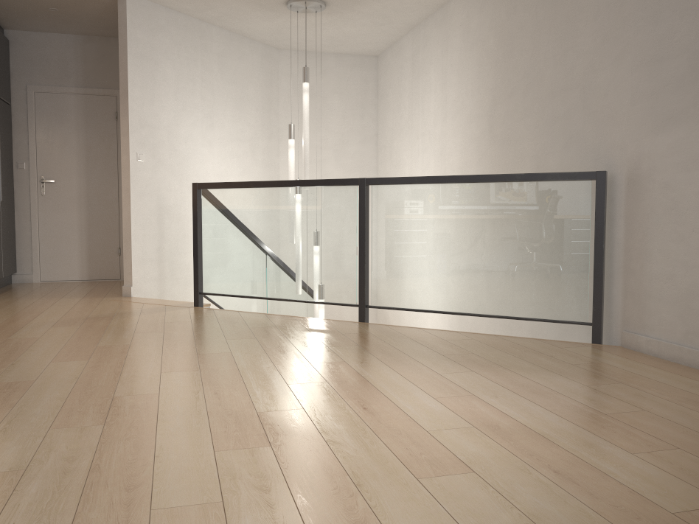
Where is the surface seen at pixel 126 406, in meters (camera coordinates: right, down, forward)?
(-0.87, 0.56, 2.57)

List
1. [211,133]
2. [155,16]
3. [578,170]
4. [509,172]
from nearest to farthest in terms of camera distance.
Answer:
[578,170]
[509,172]
[155,16]
[211,133]

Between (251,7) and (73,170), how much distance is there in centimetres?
275

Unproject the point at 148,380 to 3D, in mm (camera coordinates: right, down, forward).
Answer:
(-905, 535, 2964)

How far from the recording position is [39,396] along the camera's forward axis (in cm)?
270

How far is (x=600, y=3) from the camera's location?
3847 mm

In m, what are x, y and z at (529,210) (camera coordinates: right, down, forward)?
(1.10, -0.31, 3.95)

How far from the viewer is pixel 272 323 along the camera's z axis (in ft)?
14.9

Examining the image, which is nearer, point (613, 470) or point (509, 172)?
point (613, 470)

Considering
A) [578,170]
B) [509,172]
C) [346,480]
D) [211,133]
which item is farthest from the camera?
[211,133]

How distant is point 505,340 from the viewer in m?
3.89

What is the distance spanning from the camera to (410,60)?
694 centimetres

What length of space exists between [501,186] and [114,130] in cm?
494

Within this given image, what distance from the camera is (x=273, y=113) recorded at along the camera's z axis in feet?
25.2

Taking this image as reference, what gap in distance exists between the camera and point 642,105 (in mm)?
3517

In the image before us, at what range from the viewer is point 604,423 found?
2.34 metres

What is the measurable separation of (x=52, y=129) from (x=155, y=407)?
5593mm

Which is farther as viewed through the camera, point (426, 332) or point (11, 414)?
point (426, 332)

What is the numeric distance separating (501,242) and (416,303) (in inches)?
27.8

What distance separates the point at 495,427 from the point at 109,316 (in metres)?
3.40

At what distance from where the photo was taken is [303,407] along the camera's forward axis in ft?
8.37

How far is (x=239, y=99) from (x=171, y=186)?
56.0 inches
